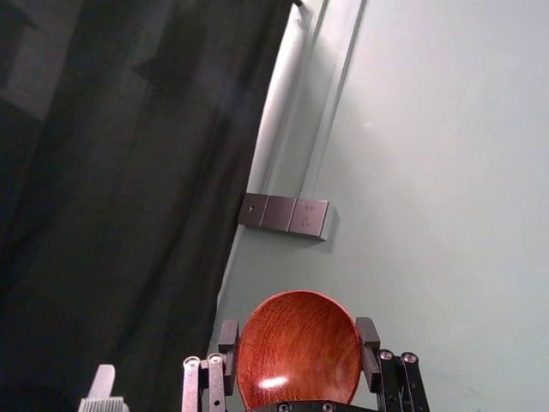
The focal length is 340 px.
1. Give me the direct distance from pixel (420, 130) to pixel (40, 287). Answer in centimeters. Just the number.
85.1
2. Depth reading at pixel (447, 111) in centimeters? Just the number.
68.5
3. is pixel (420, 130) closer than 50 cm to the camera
No.
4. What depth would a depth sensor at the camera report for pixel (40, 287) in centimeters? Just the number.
68.3
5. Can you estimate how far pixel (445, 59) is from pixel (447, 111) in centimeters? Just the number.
12.3
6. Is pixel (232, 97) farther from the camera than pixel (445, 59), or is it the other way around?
pixel (232, 97)
